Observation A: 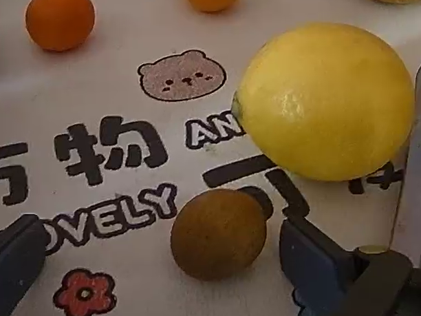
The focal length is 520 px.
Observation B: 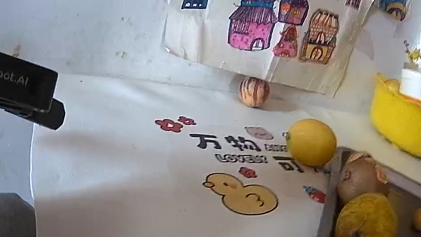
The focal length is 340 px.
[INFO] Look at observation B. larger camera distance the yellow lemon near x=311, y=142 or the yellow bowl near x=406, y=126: yellow bowl
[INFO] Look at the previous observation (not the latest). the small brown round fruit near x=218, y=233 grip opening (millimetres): 29
